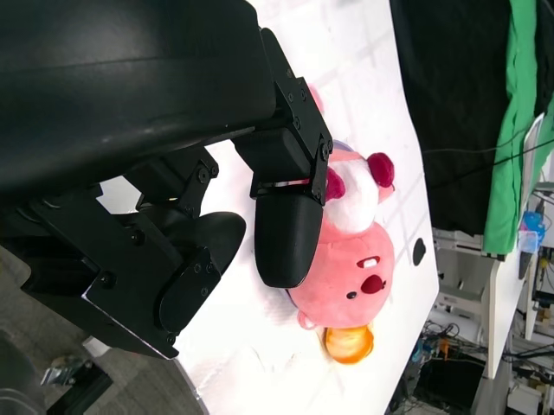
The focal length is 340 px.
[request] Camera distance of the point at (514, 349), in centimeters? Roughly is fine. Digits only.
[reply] 272
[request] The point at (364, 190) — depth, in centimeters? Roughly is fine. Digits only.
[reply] 31
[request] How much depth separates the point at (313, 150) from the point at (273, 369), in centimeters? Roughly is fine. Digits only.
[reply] 25
